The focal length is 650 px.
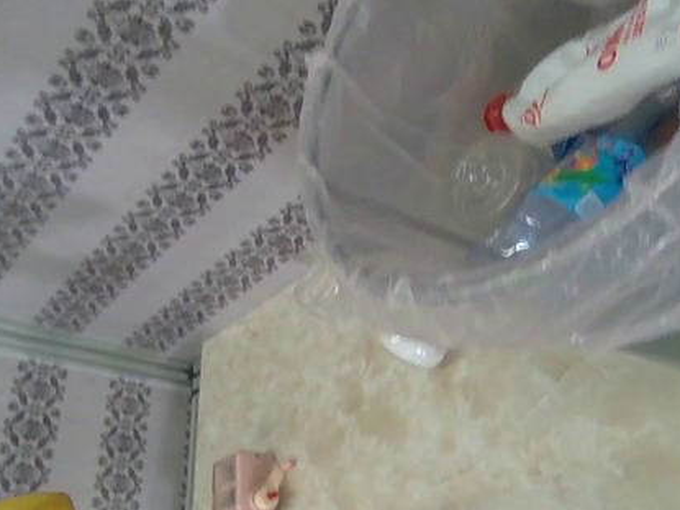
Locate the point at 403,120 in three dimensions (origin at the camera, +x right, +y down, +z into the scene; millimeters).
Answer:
(40, -83, 401)

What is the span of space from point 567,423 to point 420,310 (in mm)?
300

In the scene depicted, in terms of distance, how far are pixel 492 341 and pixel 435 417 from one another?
373 mm

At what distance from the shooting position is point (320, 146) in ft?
1.19

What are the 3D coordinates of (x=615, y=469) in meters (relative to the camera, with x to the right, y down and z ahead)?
(0.201, 0.157, 0.451)

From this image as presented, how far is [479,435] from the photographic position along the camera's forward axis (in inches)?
21.90

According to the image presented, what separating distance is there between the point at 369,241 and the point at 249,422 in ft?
1.96

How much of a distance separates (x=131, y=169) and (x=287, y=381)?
1.041 feet

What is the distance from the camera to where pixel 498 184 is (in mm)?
422

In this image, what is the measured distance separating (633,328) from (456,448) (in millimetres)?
364

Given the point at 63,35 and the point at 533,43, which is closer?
the point at 533,43

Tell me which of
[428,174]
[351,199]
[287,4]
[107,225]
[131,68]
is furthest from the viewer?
[107,225]

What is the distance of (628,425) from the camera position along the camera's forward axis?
0.45 meters

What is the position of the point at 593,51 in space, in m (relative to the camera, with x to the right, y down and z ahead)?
(0.121, -0.097, 0.302)

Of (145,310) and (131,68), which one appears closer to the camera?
(131,68)

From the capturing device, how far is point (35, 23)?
1.739 feet

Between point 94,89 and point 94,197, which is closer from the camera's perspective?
point 94,89

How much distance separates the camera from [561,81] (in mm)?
326

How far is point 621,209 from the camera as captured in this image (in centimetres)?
19.6

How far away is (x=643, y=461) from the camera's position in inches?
17.19

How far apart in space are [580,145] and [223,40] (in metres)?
0.33

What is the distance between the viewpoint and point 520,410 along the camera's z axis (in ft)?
1.74

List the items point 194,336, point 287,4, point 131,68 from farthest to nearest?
1. point 194,336
2. point 131,68
3. point 287,4
